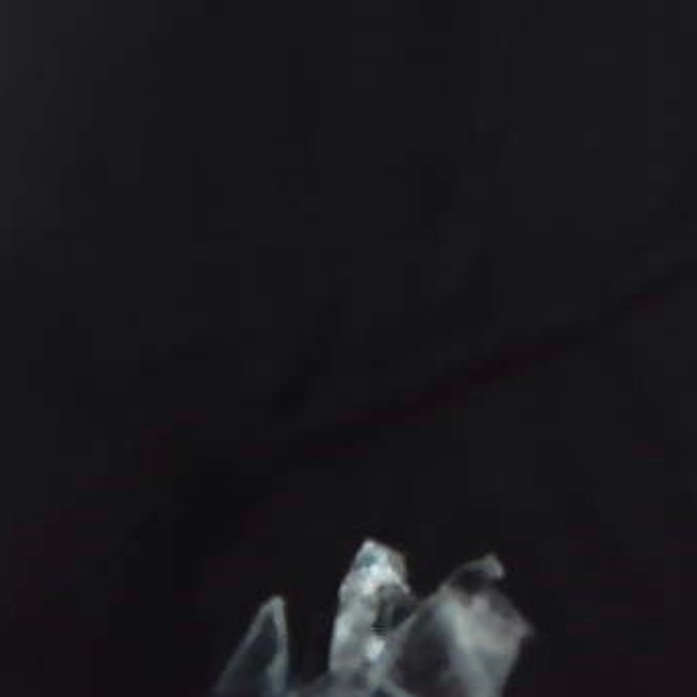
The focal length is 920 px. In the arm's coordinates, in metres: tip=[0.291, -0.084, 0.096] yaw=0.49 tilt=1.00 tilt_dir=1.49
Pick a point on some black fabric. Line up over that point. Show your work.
Black fabric: at (434, 197)
Spot straight below the gripper: (34, 609)
Error right in the picture ≈ 0.082 m
Error up in the picture ≈ 0.091 m
Picture right, in the arm's axes = (cos(yaw), sin(yaw)) = (cos(0.49), sin(0.49)) = (0.882, 0.471)
Picture up, in the arm's axes = (-sin(yaw), cos(yaw)) = (-0.471, 0.882)
Move = error right * picture right + error up * picture up = 0.082 * (0.882, 0.471) + 0.091 * (-0.471, 0.882) = (0.029, 0.119) m
Target = tip + move = (0.291, -0.084) + (0.029, 0.119) = (0.320, 0.035) m
Distance to move = sqrt(0.029^2 + 0.119^2) = 0.122 m
Lined up before the move (within 0.02 m)? 0.122 >= 0.02, so no
